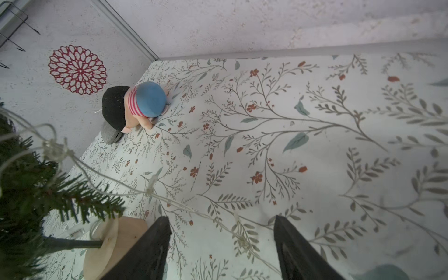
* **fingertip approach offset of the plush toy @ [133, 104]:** 311 millimeters
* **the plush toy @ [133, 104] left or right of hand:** left
